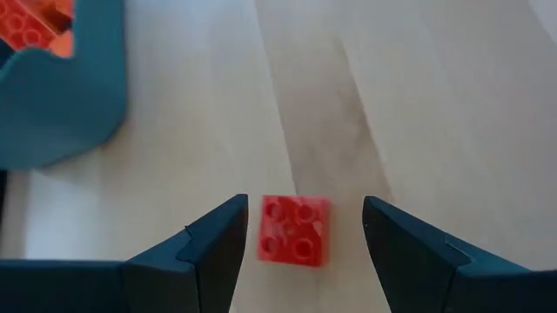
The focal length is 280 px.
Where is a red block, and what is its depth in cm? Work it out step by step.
Position in the image: (294, 214)
Edge pixels: (292, 264), (295, 196)
Span in the image = sqrt((295 - 292)**2 + (264 - 196)**2) = 68 px
Physical span ~ 3.3 cm
Depth = focal length * physical span / span in the image = 280 * 3.3 / 68 = 13.6 cm
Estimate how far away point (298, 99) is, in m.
0.180
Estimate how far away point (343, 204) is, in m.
0.153
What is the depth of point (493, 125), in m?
0.139
